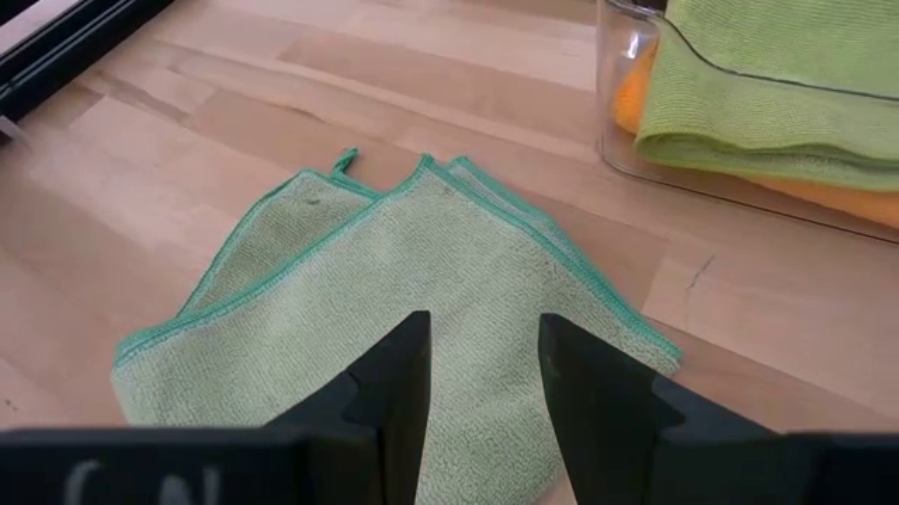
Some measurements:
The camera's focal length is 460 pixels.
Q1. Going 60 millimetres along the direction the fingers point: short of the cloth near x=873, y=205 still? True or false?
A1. True.

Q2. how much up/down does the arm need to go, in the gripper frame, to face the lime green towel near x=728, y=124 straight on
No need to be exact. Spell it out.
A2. Up: thirty-five millimetres.

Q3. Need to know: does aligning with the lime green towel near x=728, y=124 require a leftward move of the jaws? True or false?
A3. False.

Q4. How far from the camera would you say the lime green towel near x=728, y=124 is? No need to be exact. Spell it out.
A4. Two hundred twenty-seven millimetres.

